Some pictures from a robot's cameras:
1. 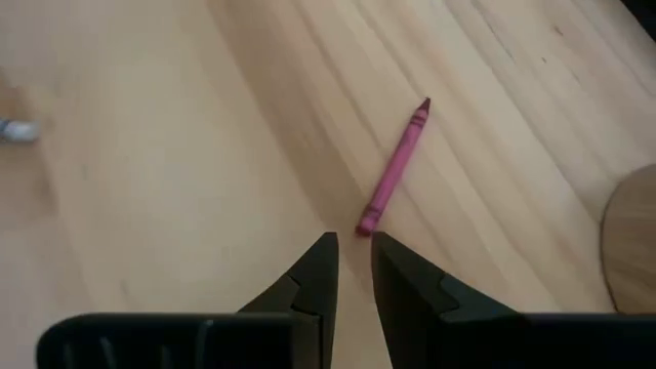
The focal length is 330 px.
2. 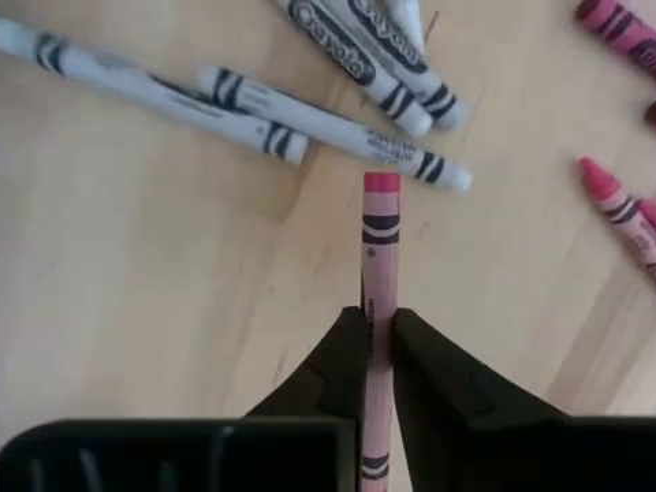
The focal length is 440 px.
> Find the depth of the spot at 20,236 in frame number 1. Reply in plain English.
Roughly 5.9 inches from the viewpoint.
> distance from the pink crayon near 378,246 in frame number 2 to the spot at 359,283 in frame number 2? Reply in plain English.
About 1.8 inches apart.
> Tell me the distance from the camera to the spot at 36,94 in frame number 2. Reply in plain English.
Maybe 4.7 inches.
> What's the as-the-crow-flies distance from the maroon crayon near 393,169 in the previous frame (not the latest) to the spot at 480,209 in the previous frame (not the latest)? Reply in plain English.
My estimate is 2.1 inches.
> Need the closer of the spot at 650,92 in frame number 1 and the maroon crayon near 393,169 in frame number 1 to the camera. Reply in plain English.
It looks like the maroon crayon near 393,169 in frame number 1 is nearer.
